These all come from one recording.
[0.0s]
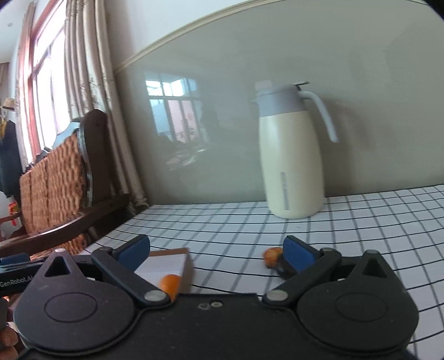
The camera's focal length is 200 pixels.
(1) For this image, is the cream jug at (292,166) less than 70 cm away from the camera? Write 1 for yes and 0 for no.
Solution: 1
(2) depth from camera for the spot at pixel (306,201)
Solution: 38.6 cm
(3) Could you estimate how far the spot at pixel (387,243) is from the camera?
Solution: 23.8 cm
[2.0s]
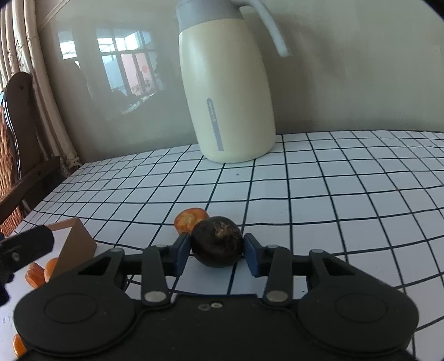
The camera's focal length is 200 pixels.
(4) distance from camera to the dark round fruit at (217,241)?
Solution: 12.9 cm
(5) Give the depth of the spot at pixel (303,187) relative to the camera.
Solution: 22.9 cm
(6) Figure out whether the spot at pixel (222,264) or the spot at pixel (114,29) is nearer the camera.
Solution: the spot at pixel (222,264)
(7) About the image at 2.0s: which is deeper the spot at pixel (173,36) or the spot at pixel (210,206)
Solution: the spot at pixel (173,36)
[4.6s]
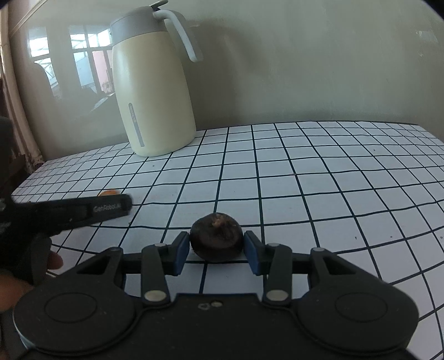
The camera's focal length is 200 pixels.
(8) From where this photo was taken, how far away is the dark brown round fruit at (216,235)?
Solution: 13.2 cm
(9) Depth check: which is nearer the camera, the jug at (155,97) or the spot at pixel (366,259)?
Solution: the spot at pixel (366,259)
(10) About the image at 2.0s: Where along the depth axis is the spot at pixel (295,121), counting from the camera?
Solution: 37.9 cm
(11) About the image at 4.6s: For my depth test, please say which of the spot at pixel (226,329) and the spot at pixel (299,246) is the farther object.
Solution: the spot at pixel (299,246)
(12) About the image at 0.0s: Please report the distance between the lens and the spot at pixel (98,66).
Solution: 60.7 cm
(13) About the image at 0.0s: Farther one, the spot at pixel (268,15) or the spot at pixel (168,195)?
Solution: the spot at pixel (168,195)
